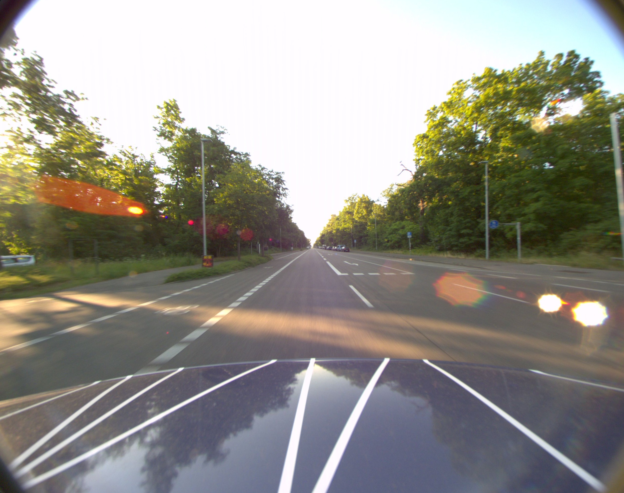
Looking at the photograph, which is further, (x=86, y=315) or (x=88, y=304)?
(x=88, y=304)

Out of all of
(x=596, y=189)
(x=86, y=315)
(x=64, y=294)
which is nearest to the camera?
(x=86, y=315)

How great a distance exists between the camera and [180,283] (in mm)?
11403

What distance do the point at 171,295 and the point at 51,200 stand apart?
2662cm

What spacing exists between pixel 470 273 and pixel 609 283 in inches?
193

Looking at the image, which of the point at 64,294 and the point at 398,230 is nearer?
the point at 64,294

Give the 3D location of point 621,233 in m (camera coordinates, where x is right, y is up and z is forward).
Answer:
(17.81, 0.88, 12.65)

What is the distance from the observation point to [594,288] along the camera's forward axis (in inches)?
321

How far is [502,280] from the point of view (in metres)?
10.2

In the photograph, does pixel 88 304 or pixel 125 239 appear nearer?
pixel 88 304

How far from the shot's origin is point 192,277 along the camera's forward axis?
482 inches

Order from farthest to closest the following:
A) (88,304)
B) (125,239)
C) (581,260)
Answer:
(125,239), (581,260), (88,304)

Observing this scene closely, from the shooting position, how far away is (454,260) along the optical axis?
21.3 meters

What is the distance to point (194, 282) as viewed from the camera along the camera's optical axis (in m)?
11.9

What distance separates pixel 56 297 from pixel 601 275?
80.5 ft

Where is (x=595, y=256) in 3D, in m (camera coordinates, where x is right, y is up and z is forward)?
(15.40, -0.43, 11.96)

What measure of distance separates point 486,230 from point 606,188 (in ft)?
25.0

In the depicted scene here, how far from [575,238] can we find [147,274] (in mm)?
29224

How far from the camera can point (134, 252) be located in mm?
23172

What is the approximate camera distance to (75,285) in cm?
1120

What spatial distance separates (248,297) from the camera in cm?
762

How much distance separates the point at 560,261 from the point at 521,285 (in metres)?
9.04

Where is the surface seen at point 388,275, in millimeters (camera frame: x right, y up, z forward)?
(4110, -1462, 11968)
